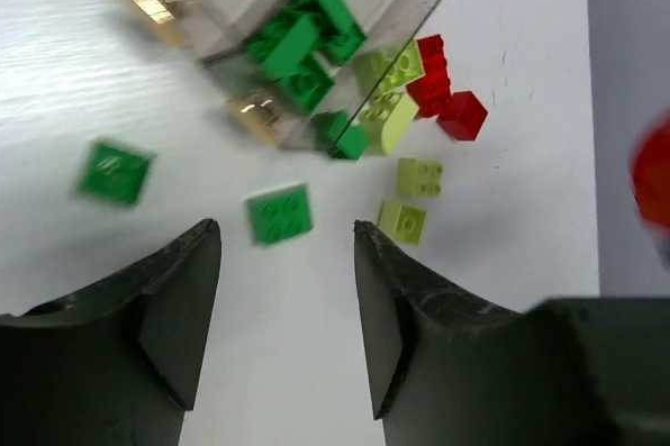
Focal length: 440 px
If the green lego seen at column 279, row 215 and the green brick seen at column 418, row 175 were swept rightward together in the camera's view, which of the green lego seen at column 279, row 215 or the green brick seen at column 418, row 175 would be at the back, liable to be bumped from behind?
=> The green lego.
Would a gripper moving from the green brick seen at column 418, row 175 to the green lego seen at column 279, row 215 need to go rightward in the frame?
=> No.
